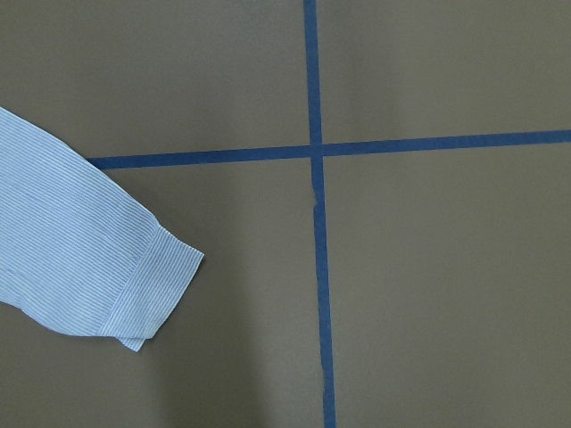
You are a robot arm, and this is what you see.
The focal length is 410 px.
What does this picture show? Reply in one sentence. A pale blue, finely ribbed piece of fabric with a cuff-like end reaches in from the left over a grey-brown surface crossed by dark blue lines.
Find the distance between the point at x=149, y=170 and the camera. About 33.9 cm.
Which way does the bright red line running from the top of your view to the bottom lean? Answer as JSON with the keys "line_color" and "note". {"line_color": "dark blue", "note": "The line isn't red; it is dark blue and runs nearly straight down, with its lower end slightly to the right."}
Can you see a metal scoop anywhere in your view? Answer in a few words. No, there's no scoop.
